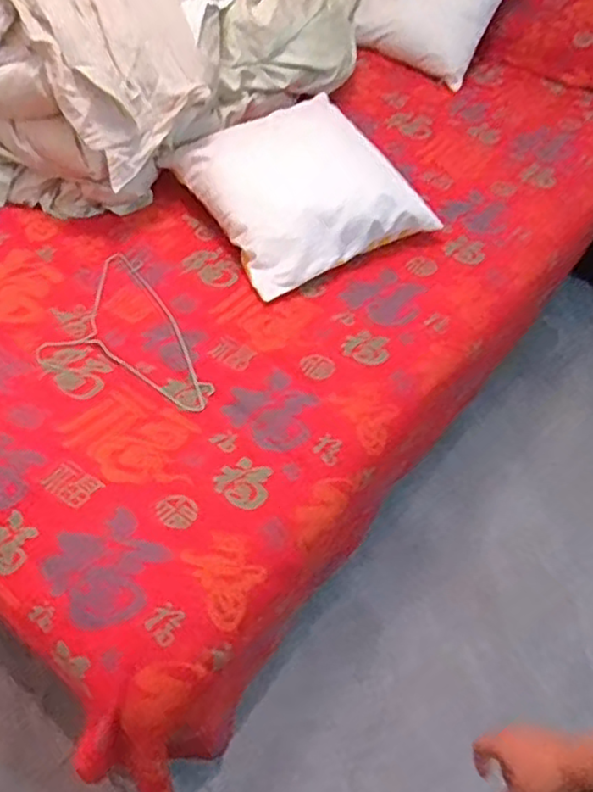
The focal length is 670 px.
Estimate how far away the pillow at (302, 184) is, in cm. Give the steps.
Edge pixels: (164, 164), (442, 226)
Real size ≈ 56.4 cm
Apparent size = √((442 - 164)² + (226 - 164)²) = 285 px
Distance from the camera = focal length · real size / apparent size = 670 · 56.4 / 285 = 132.6 cm
